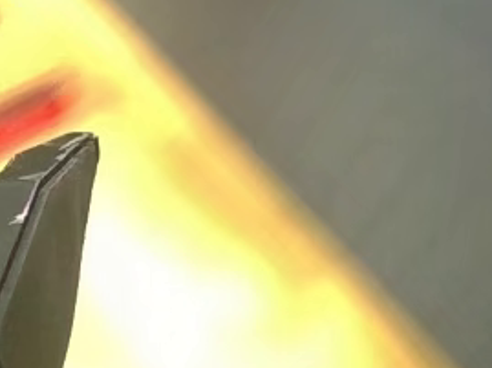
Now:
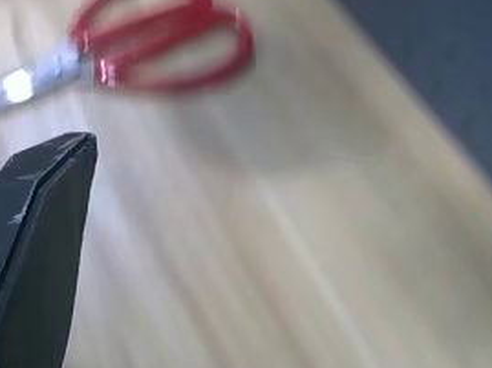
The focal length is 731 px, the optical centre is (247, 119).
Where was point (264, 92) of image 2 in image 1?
[2, 57]
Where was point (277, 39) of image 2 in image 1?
[12, 7]
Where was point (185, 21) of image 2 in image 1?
out of view
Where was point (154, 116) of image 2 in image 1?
out of view
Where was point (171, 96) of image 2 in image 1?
out of view
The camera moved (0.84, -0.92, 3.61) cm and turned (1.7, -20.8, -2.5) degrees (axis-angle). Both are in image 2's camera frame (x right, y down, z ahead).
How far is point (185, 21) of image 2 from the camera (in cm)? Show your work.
In image 1: out of view, so can't triangulate
Depth ≈ 39.4 cm
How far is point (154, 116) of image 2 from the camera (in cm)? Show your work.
In image 1: out of view, so can't triangulate
Depth ≈ 34.9 cm
